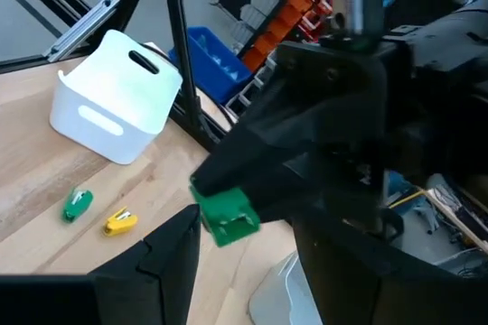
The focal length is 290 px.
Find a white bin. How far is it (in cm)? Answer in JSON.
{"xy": [113, 96], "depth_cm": 48.2}
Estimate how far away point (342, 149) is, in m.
0.149
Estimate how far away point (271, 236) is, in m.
0.519
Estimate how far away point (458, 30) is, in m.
0.127
